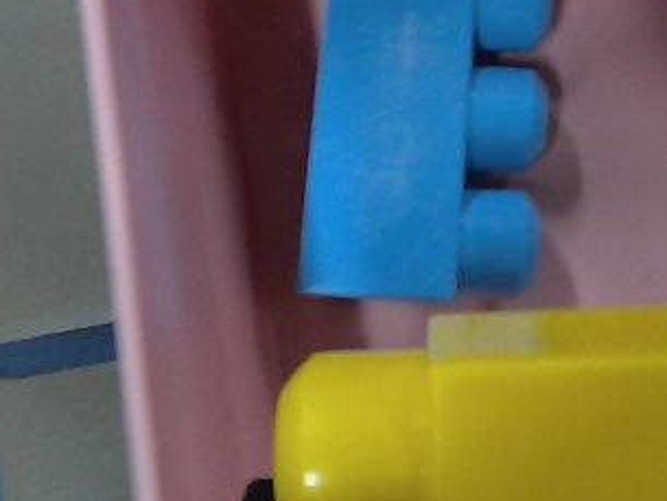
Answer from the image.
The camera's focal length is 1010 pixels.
**what is distance of point (156, 362) to the camera
Use centimetres. A rough figure will do.**
19 cm.

**From the camera, how far is point (108, 147)? Use centimetres. A rough figure will do.**
18 cm.

**What depth would a depth sensor at the camera report for point (243, 38)? Use centimetres. A rough figure will do.**
29 cm.

**what depth is point (399, 388) at
Use centimetres. A rough figure will do.**
13 cm.

**Which sits closer to the camera, point (289, 353) or point (136, 287), in this frame?**
Point (136, 287).

**What's the z-distance of point (591, 95) from the camera? Use centimetres. A rough figure will do.**
28 cm.

